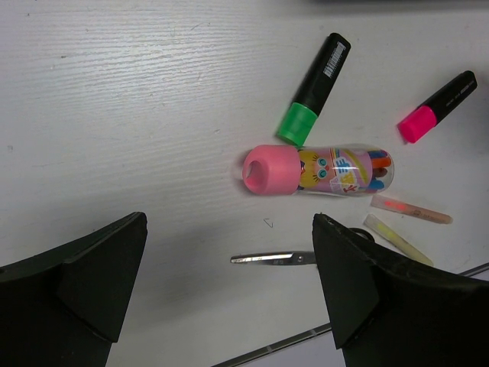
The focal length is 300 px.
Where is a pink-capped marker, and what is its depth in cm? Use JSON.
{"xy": [435, 108], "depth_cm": 30.7}
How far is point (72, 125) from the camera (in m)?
0.220
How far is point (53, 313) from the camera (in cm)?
7.7
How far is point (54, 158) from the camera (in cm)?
22.0
